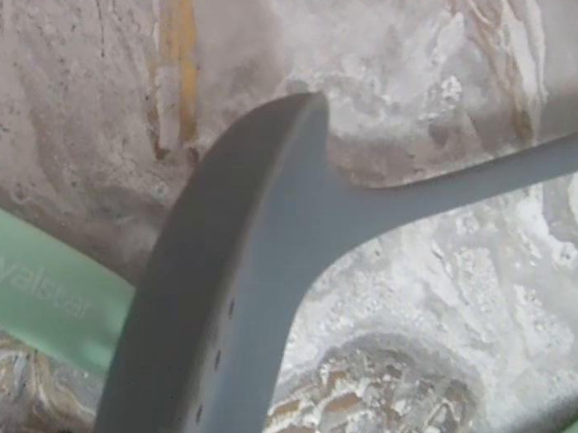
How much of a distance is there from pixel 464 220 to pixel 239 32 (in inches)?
4.17

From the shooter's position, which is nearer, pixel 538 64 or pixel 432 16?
pixel 432 16

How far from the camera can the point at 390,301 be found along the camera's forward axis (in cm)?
19.7

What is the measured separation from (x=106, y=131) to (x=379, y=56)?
88mm

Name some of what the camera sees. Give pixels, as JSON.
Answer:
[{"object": "grey skimmer", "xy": [217, 312]}]

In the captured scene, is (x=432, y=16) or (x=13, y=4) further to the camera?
(x=432, y=16)

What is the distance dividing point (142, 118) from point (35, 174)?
29 millimetres

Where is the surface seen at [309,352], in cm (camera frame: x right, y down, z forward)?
(0.4, 3.7, 17.9)

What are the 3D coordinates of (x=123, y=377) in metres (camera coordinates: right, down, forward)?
(-0.020, 0.018, 0.068)

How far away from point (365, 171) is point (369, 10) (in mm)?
44

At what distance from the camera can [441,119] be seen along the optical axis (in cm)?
19.5

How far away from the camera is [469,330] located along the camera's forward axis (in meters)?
0.225

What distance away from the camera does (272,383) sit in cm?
15.8

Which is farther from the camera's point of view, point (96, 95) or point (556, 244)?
point (556, 244)

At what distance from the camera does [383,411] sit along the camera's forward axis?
205 mm

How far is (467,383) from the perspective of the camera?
23.0 cm

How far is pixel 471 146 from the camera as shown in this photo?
20.7 centimetres

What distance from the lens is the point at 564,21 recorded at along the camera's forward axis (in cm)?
22.6
